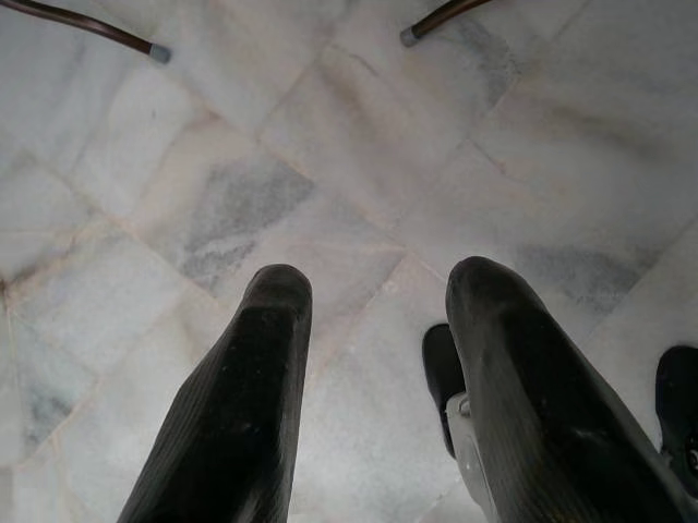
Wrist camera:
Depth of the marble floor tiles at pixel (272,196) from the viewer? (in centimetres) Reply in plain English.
In camera coordinates, the marble floor tiles at pixel (272,196) has a depth of 70.2 cm.
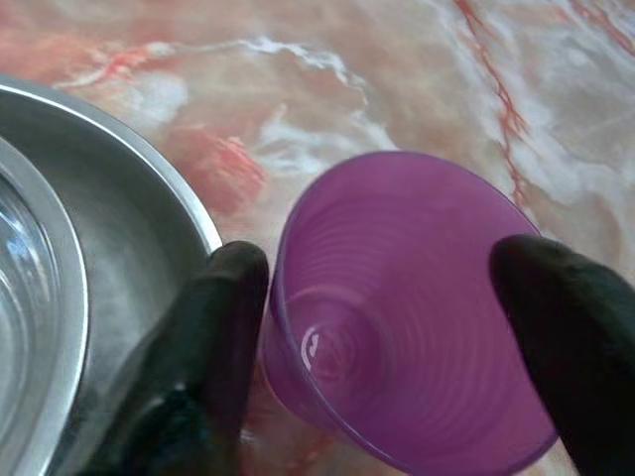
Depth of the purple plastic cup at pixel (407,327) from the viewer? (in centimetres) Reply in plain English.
In camera coordinates, the purple plastic cup at pixel (407,327) has a depth of 14.7 cm.
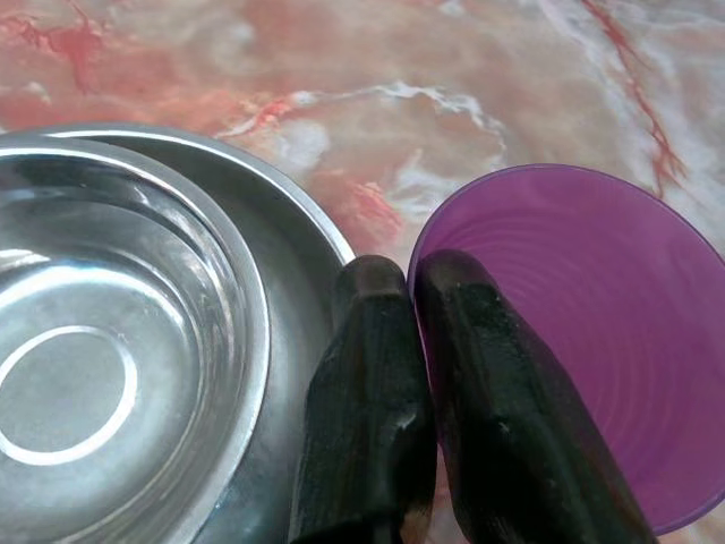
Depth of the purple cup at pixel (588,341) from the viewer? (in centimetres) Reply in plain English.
In camera coordinates, the purple cup at pixel (588,341) has a depth of 13.6 cm.
